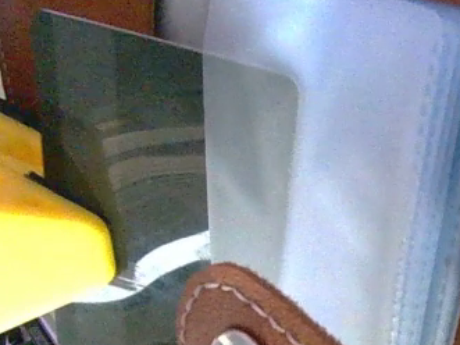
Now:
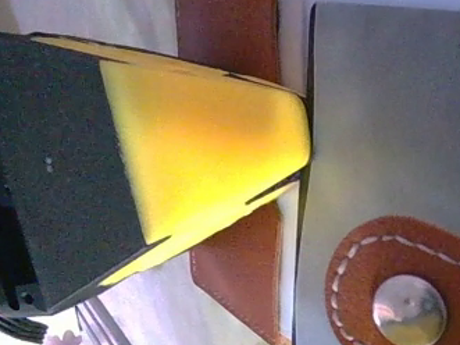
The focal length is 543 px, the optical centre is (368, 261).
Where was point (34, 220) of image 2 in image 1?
out of view
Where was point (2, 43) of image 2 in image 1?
moved
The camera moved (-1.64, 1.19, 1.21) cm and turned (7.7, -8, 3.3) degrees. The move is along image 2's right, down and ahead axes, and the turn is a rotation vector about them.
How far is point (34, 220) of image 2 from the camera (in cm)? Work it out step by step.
Same point in image 1: out of view, so can't triangulate
Depth ≈ 11.3 cm
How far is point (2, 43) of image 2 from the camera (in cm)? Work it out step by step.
Same point in image 1: it moved, so can't triangulate
Depth ≈ 10.3 cm
